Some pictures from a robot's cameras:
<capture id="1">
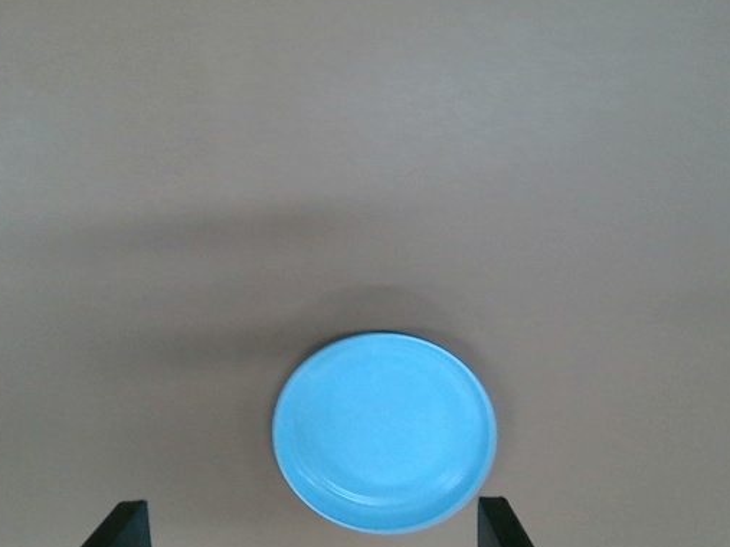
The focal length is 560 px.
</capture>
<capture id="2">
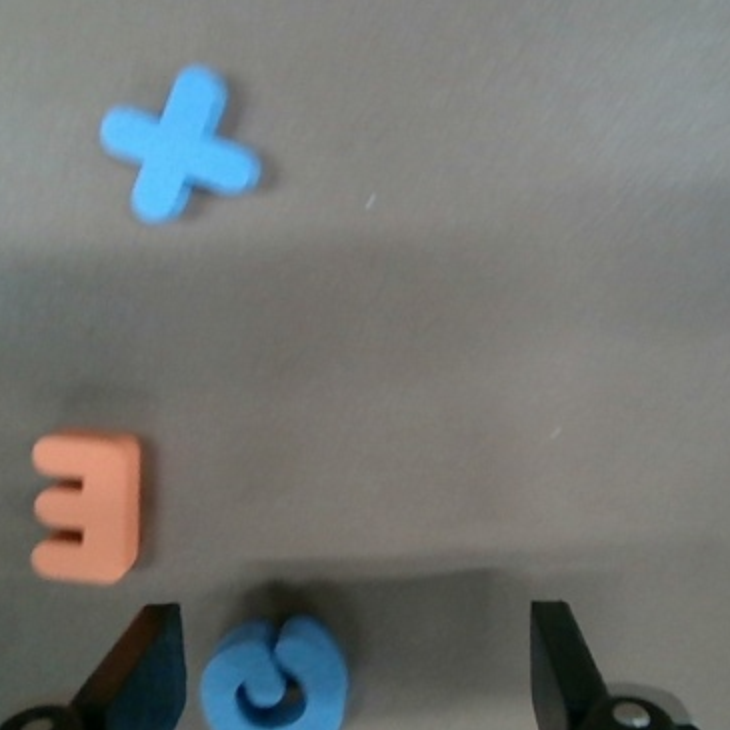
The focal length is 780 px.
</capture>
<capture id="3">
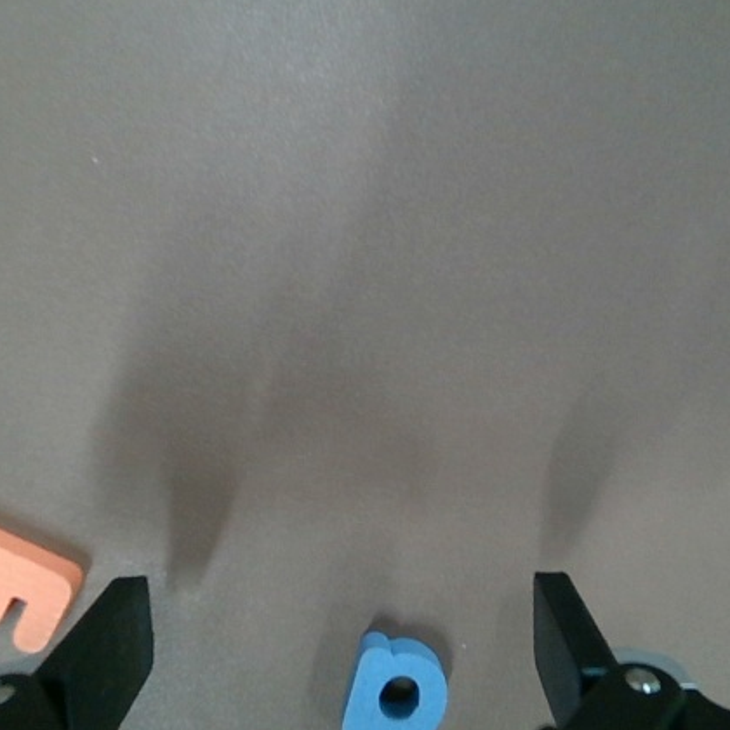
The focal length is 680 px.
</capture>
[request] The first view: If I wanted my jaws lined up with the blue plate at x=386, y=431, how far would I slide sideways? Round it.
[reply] It's 5 cm to the right.
